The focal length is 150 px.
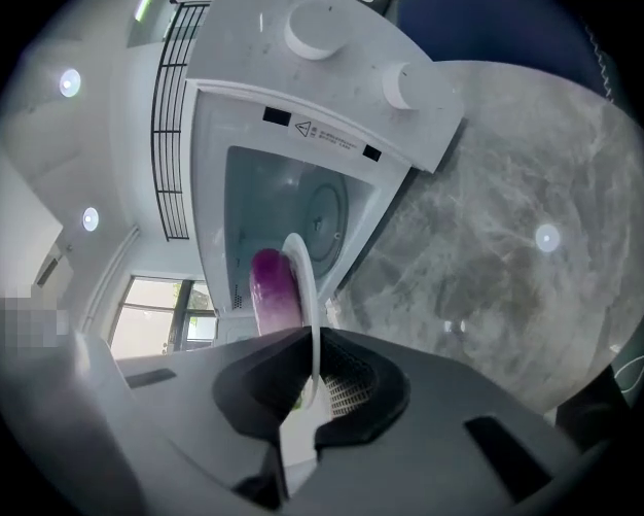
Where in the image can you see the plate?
[306, 294]

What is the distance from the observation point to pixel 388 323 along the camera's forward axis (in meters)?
0.218

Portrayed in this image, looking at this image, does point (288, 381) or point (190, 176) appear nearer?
point (288, 381)

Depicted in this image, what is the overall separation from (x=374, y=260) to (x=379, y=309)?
0.265 feet

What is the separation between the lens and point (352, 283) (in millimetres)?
302

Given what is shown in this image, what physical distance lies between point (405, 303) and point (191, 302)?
4.410 m

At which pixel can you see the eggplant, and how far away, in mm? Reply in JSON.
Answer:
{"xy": [273, 294], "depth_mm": 123}

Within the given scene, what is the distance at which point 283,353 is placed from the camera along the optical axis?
74mm

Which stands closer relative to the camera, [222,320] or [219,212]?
[219,212]

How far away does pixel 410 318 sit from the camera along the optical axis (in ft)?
0.606

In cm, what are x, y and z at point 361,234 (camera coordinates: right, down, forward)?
(6.0, -3.6, 23.1)

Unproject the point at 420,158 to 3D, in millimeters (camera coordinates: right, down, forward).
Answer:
(104, -105, 132)

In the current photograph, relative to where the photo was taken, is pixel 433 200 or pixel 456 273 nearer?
pixel 456 273

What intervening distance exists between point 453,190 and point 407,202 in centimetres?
6.4

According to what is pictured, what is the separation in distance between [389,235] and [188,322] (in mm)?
4186

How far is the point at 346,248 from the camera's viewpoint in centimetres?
24.9

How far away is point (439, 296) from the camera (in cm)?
15.3

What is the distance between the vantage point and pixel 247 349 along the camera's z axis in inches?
2.77

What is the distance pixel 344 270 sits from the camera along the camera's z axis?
28.4cm
